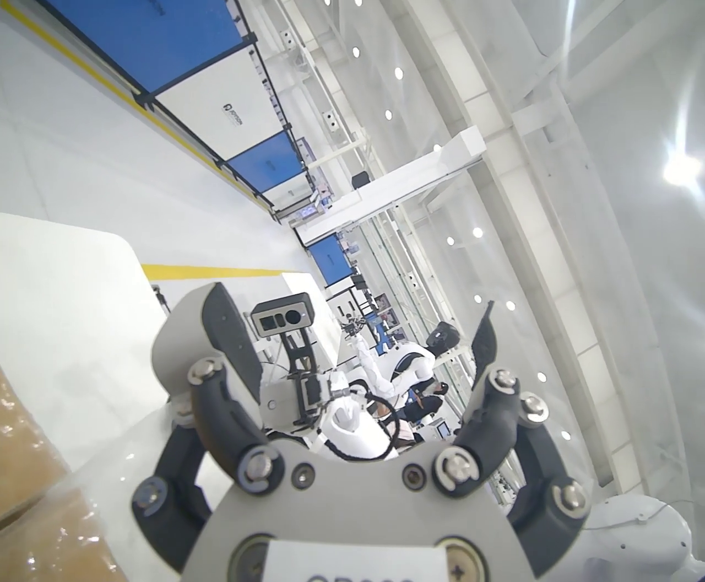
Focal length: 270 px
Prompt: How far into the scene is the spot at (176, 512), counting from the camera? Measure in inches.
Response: 2.5 inches

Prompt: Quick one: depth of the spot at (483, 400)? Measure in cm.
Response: 7.6 centimetres

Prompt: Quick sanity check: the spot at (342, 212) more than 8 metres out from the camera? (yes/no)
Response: no

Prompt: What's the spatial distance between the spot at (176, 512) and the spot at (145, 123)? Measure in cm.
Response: 318.2 centimetres

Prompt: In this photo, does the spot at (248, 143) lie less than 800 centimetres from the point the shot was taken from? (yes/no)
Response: yes

